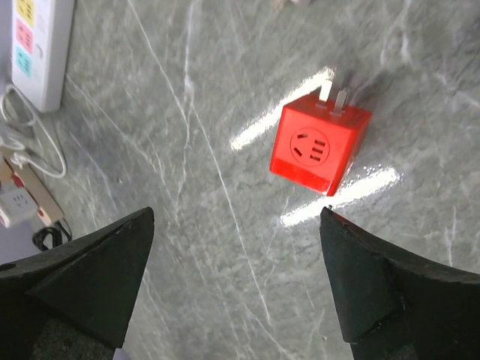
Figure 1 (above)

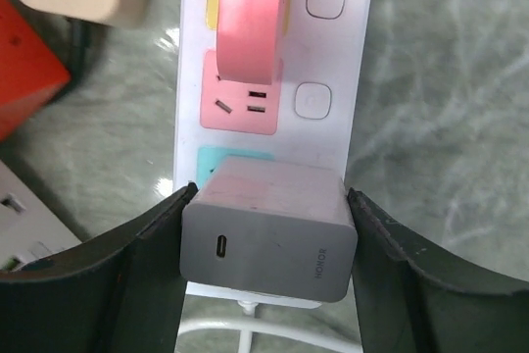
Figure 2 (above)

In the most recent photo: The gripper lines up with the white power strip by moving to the right.
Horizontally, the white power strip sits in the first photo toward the left.
